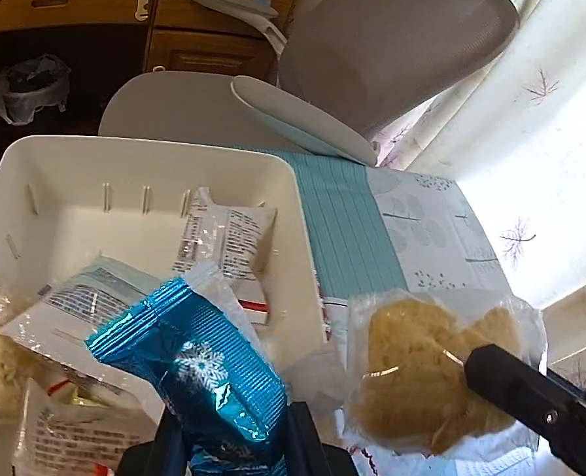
Out of the point at (x=118, y=388) and the point at (x=511, y=320), which one is the farther away? point at (x=118, y=388)
Looking at this photo, is the point at (x=338, y=232) farther from the camera than the point at (x=203, y=329)? (Y/N) Y
How far do you reckon the point at (x=203, y=329) is from the point at (x=19, y=373) (cm)? 18.4
For this image, determine the depth of the point at (x=247, y=256). In cm, please. 31.5
Quick one: depth of the point at (x=19, y=373) (cm)? 20.2
